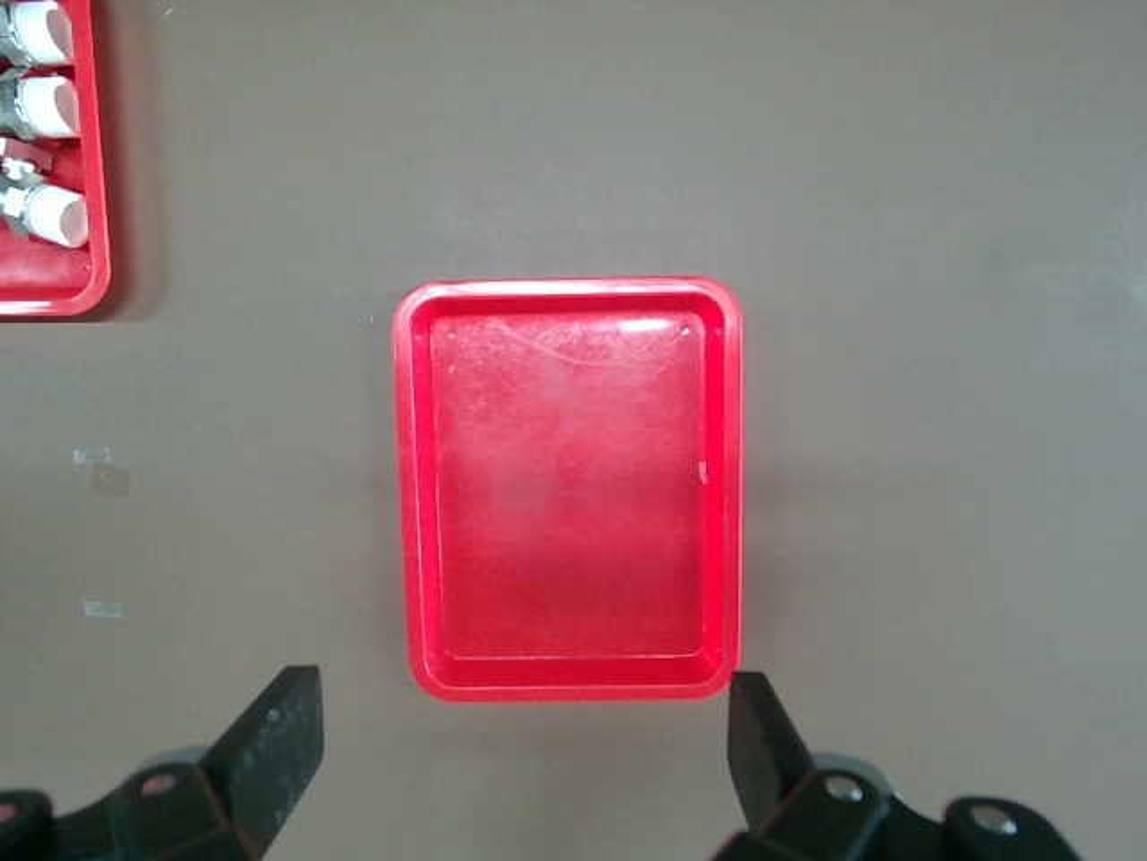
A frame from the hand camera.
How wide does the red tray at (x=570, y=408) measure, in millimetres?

263 mm.

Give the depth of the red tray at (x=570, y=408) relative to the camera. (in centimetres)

56.0 cm.

